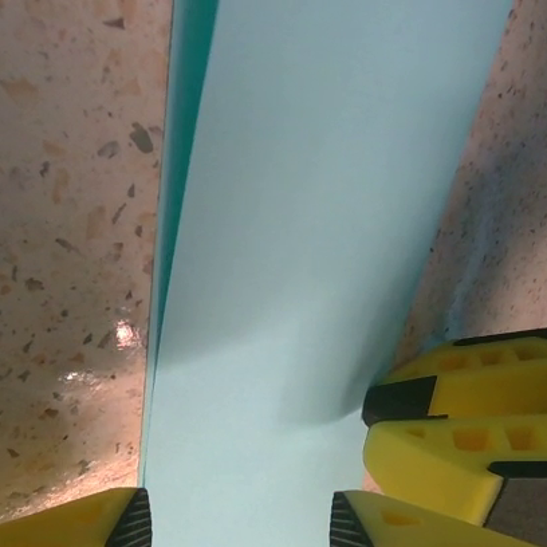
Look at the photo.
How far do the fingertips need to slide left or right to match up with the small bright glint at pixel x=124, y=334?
Left by 0.8 in
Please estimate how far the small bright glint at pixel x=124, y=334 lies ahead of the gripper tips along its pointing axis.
0.6 in
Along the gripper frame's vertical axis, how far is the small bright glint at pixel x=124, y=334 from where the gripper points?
Up by 1.1 in
